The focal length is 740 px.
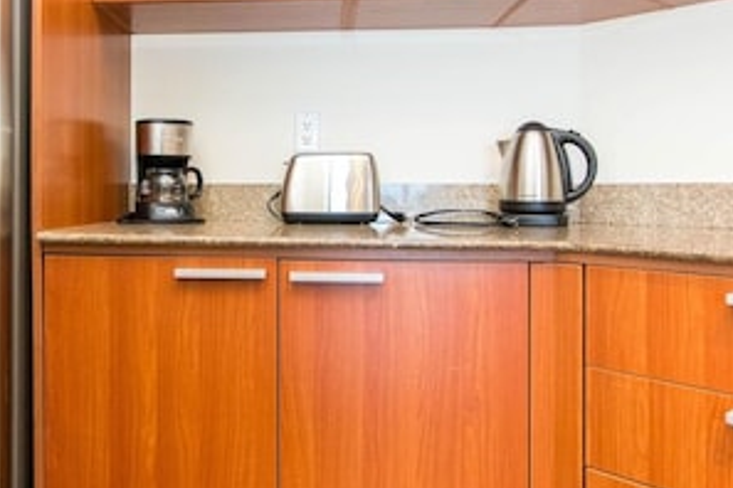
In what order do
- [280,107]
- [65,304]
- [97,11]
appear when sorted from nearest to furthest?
[65,304]
[97,11]
[280,107]

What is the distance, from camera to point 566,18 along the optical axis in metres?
1.98

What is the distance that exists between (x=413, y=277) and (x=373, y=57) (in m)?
0.82

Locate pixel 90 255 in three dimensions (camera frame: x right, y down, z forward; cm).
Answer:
(-54, 2, 138)

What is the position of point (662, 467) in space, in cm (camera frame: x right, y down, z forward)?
(48, 36, 136)

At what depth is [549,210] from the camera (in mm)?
1852

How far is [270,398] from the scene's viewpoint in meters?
1.42

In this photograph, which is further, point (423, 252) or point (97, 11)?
point (97, 11)

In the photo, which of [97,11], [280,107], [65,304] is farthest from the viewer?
[280,107]

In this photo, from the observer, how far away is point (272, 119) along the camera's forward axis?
1998 mm

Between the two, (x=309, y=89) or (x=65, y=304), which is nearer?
(x=65, y=304)

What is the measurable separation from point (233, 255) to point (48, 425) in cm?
50

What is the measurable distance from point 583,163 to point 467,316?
798 millimetres

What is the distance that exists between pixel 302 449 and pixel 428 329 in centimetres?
33

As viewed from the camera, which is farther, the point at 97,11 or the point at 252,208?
the point at 252,208

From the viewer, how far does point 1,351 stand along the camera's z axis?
4.33 ft

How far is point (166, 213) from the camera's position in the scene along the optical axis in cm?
172

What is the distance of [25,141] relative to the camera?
4.54ft

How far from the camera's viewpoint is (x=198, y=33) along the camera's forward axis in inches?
77.4

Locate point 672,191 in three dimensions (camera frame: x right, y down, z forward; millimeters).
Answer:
(719, -137, 1930)

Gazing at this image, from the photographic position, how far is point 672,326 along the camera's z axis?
52.4 inches

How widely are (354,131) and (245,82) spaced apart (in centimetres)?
33

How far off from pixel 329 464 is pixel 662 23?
133cm
